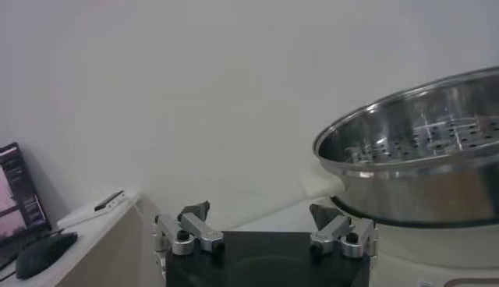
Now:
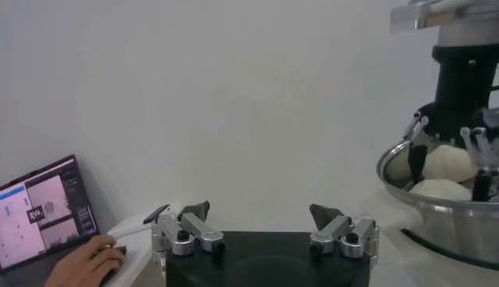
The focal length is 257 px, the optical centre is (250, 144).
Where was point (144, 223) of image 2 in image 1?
[95, 210]
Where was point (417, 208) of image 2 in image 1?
[340, 177]
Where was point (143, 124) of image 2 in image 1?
[92, 108]
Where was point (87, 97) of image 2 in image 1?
[28, 81]
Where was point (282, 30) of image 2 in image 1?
[231, 10]
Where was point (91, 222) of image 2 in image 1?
[40, 213]
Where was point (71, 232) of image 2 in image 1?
[17, 224]
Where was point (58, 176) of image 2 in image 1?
[1, 165]
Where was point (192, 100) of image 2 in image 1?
[142, 83]
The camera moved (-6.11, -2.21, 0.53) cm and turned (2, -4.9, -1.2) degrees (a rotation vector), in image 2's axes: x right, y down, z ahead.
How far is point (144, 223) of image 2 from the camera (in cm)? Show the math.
Match in image 1: (95, 210)
Lens distortion: small
Without the rotation = (95, 210) rotated by (-2, 4.9, 1.2) degrees = (121, 213)
Parallax in x = 121 − 144 = -23 px
Pixels from centre = 121 − 250 = -129 px
Depth = (focal length × move right − pixels from centre × move ahead) ÷ parallax = (257 × (-6.11) − (-129) × 0.53) ÷ (-23) = (-1570.27 − (-68.37)) ÷ (-23) = -1501.9 ÷ (-23) = 65.3 cm
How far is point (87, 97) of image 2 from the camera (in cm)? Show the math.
Match in image 1: (28, 81)
Lens distortion: small
Without the rotation = (28, 81) rotated by (-2, 4.9, 1.2) degrees = (66, 90)
Parallax in x = 66 − 87 = -21 px
Pixels from centre = 66 − 250 = -184 px
Depth = (focal length × move right − pixels from centre × move ahead) ÷ parallax = (257 × (-6.11) − (-184) × 0.53) ÷ (-21) = (-1570.27 − (-97.52)) ÷ (-21) = -1472.75 ÷ (-21) = 70.1 cm
